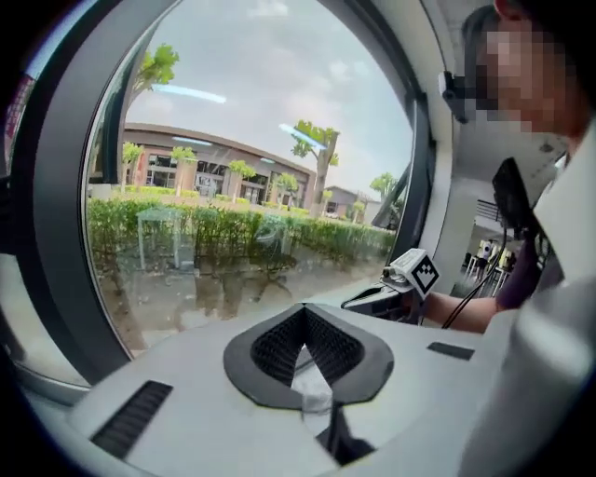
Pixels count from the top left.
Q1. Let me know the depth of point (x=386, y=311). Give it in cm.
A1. I'd say 21.2 centimetres.

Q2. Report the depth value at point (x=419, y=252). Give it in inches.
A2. Estimated at 8.3 inches.

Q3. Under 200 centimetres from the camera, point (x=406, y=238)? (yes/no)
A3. Yes.

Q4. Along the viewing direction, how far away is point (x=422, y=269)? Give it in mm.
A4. Maybe 196 millimetres.

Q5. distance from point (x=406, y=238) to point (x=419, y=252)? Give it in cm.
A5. Looks like 96.2 centimetres.

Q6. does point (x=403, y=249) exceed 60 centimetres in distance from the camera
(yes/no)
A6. Yes.

